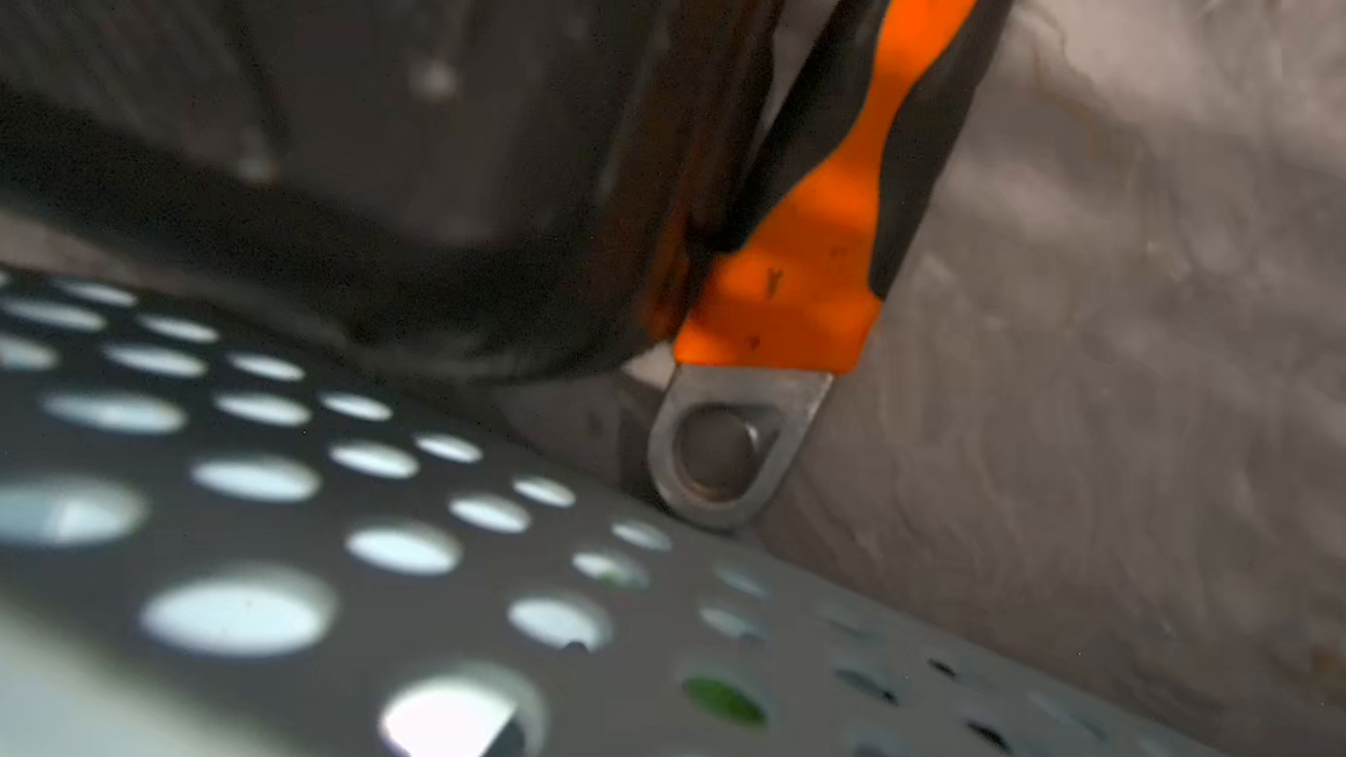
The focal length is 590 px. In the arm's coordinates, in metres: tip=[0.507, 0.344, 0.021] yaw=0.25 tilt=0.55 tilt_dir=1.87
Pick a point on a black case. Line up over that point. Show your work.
Black case: pixel (292, 54)
Going straight down, the gripper lands at: (756, 668)
Error right in the picture ≈ -0.033 m
Error up in the picture ≈ 0.065 m
Picture right, in the arm's axes = (cos(yaw), sin(yaw)) = (cos(0.25), sin(0.25)) = (0.969, 0.247)
Picture up, in the arm's axes = (-sin(yaw), cos(yaw)) = (-0.247, 0.969)
Move = error right × picture right + error up × picture up = -0.033 × (0.969, 0.247) + 0.065 × (-0.247, 0.969) = (-0.048, 0.055) m
Goal = tip + move = (0.507, 0.344) + (-0.048, 0.055) = (0.459, 0.399) m
Distance to move = √((-0.048)² + 0.055²) = 0.073 m
Already lined up (within 0.02 m)? 0.073 ≥ 0.02, so no
